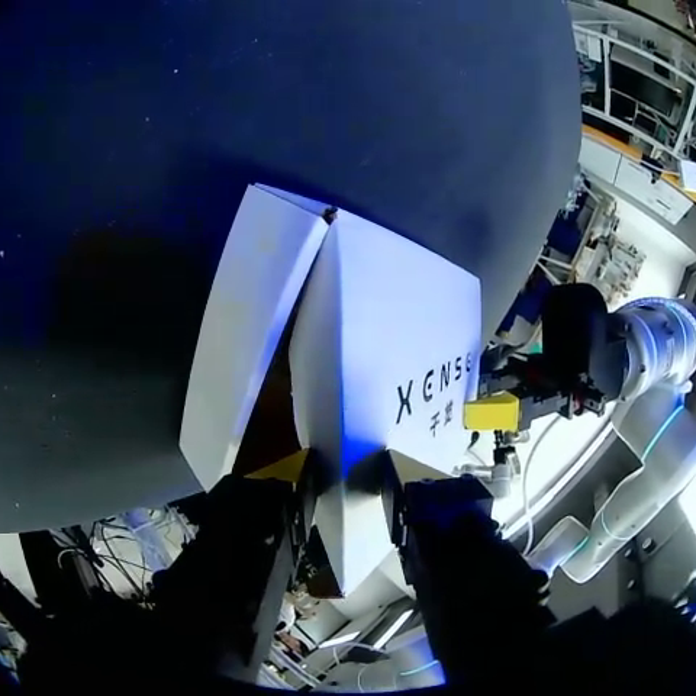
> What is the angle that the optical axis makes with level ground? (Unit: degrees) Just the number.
30
